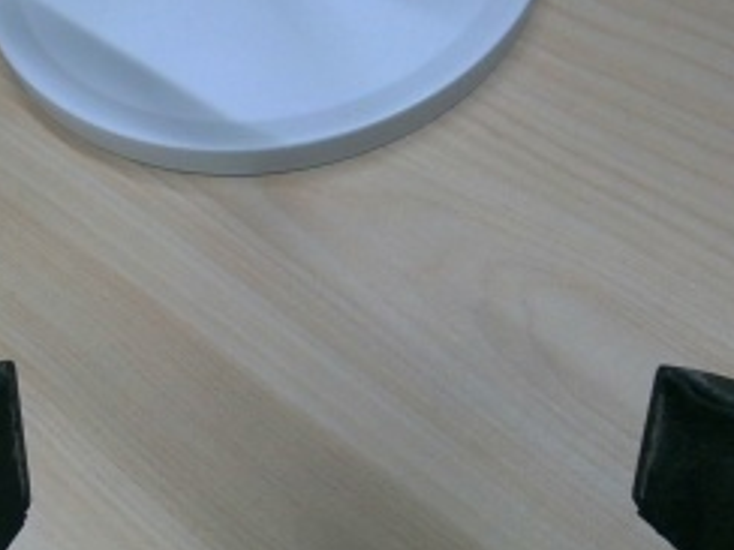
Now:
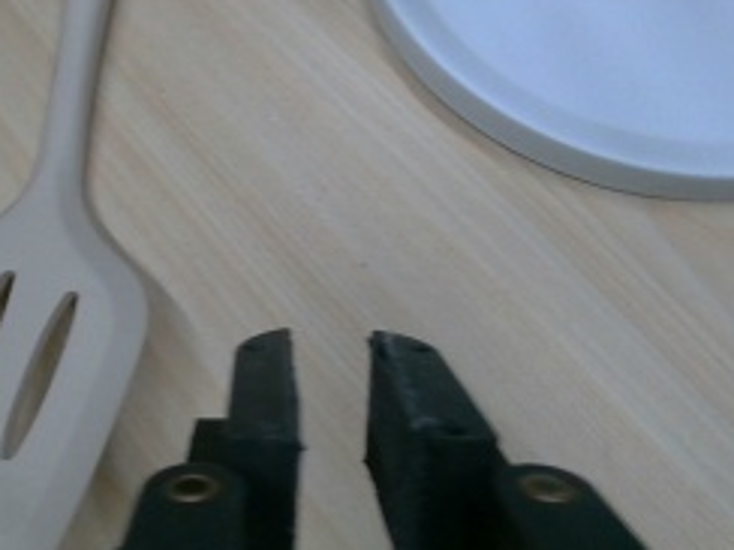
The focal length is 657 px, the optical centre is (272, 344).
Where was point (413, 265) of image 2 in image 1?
[56, 283]
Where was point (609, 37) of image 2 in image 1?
[202, 44]
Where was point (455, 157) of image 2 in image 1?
[88, 178]
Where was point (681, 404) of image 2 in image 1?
[304, 354]
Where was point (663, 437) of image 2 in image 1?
[290, 388]
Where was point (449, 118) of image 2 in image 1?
[82, 145]
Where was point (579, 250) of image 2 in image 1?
[203, 236]
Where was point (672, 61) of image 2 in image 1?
[257, 52]
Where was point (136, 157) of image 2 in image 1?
out of view
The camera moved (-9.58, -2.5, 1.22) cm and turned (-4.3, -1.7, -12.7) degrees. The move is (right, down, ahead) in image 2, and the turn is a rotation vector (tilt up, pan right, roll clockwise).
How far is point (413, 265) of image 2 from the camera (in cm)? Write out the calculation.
Same point in image 1: (56, 283)
Lens distortion: small
With the camera's turn undone = (56, 283) rotated by (4.3, 1.7, 12.7) degrees = (99, 190)
Disparity in x = 99 - 413 = -314 px
Pixels from centre = 99 - 272 = -173 px
Depth = (focal length * move right - pixels from centre * move ahead) / disparity = (657 * (-9.58) - (-173) * 1.22) / (-314) = (-6294.06 - (-211.06)) / (-314) = -6083 / (-314) = 19.4 cm
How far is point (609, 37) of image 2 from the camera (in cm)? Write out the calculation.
Same point in image 1: (202, 44)
Lens distortion: small
With the camera's turn undone = (202, 44) rotated by (4.3, 1.7, 12.7) degrees = (295, -23)
Disparity in x = 295 - 609 = -314 px
Pixels from centre = 295 - 272 = 23 px
Depth = (focal length * move right - pixels from centre * move ahead) / disparity = (657 * (-9.58) - 23 * 1.22) / (-314) = (-6294.06 - 28.06) / (-314) = -6322.12 / (-314) = 20.1 cm
